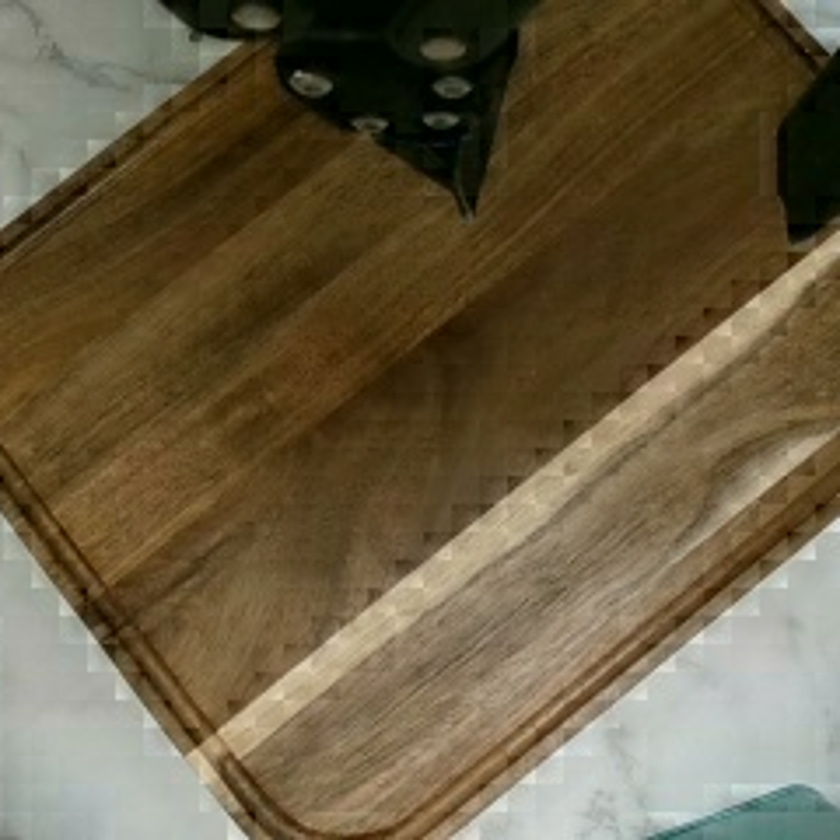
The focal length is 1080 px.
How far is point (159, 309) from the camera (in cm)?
46.0
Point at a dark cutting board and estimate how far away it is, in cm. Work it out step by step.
Position in the image: (369, 456)
Endpoints: (97, 636), (821, 57)
Size in pixels = √((821 − 97)² + (636 − 57)²) = 927 px
True size ≈ 38.9 cm
Distance = focal length × true size / size in pixels = 1080 × 38.9 / 927 = 45.3 cm
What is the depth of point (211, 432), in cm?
45.1
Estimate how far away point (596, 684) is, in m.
0.435
